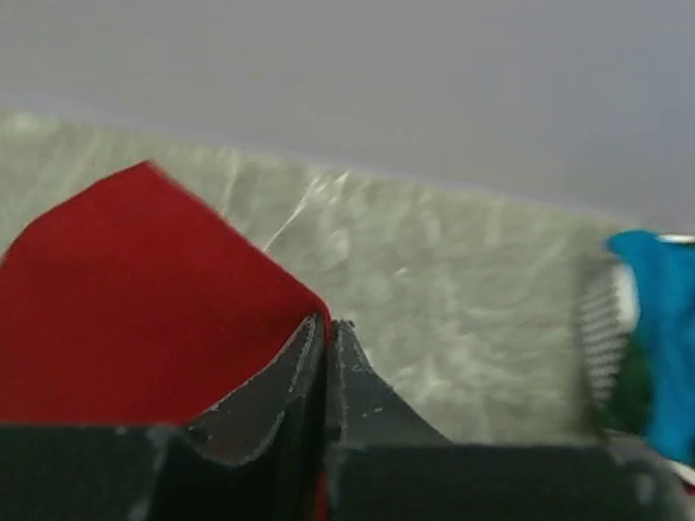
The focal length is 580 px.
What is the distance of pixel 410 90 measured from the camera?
447mm

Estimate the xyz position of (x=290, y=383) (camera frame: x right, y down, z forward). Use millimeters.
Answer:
(-10, 21, 100)

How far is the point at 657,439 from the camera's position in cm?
47.1

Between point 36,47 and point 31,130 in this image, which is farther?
point 31,130

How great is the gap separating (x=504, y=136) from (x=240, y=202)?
9.52 inches

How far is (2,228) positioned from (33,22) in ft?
0.505

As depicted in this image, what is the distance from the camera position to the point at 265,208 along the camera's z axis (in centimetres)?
52.7

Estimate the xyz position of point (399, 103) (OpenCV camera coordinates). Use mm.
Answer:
(42, -125, 461)

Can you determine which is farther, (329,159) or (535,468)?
(329,159)

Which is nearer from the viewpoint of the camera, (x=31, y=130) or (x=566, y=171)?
(x=31, y=130)

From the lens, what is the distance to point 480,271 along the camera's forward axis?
0.606 metres

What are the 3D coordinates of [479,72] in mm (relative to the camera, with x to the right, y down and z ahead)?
(98, -139, 427)

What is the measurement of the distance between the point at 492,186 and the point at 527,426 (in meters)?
0.245

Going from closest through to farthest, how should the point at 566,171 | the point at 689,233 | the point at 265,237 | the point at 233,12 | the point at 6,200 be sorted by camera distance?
the point at 233,12, the point at 6,200, the point at 265,237, the point at 566,171, the point at 689,233

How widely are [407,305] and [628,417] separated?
0.708 ft

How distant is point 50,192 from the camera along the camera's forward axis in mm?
454

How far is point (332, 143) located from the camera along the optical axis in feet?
1.692

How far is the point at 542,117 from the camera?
0.483 metres

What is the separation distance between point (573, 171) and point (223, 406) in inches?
21.75

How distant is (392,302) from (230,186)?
0.185 metres

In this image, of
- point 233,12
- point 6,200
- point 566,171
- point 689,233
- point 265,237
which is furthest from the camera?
point 689,233

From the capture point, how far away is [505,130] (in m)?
0.502

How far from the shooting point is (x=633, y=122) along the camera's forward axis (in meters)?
0.492
